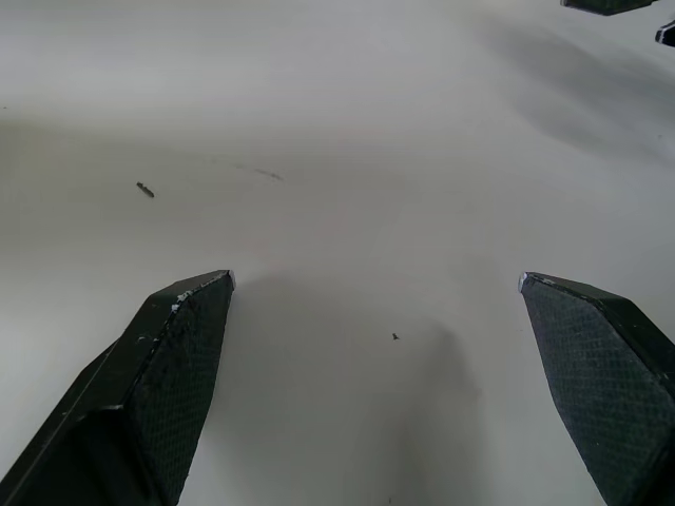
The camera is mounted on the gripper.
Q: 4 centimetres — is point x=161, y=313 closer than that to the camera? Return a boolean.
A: false
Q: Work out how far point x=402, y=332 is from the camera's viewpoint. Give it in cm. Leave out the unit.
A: 11.5
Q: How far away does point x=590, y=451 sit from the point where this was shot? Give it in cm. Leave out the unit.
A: 7.3
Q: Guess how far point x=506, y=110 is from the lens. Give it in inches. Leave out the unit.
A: 7.6
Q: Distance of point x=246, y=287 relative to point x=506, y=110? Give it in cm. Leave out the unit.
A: 15.2
